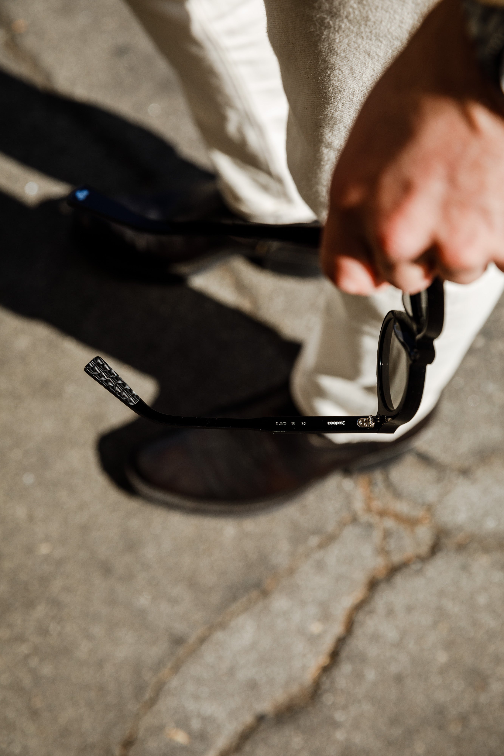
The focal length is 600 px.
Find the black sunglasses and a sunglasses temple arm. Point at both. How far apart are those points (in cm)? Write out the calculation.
Black sunglasses: at (391, 356), depth ≈ 31.0 cm
Sunglasses temple arm: at (227, 423), depth ≈ 28.3 cm
Offset in the image plane ≈ 8.9 cm
Depth offset = 31.0 - 28.3 = 2.7 cm
Distance = sqrt(offset in the image plane^2 + depth offset^2) = sqrt(8.9^2 + 2.7^2) = 9.3 cm
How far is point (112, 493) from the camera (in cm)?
55.7
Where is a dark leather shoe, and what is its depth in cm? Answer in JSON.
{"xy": [246, 467], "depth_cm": 53.4}
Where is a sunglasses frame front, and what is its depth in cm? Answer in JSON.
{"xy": [414, 352], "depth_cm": 27.9}
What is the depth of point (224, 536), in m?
0.546
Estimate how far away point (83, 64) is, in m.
0.707
